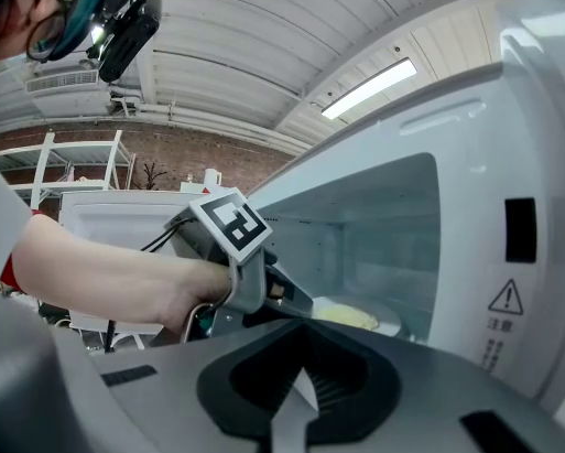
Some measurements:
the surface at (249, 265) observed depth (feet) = 0.5
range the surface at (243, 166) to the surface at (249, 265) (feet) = 8.7
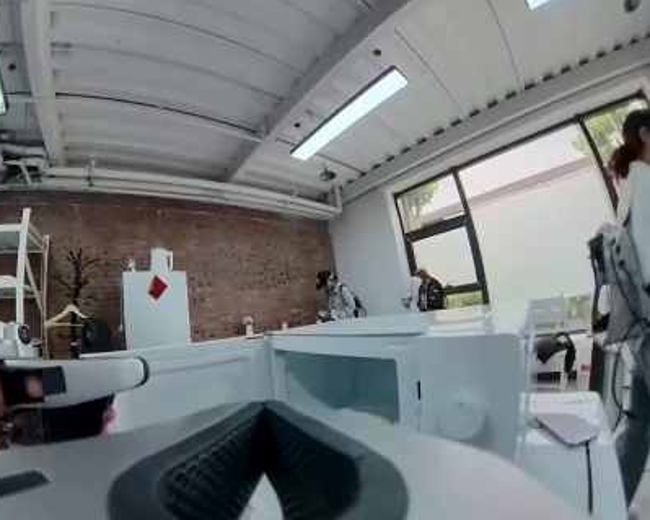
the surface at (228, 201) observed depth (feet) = 9.0
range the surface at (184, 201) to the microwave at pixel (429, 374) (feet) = 9.7
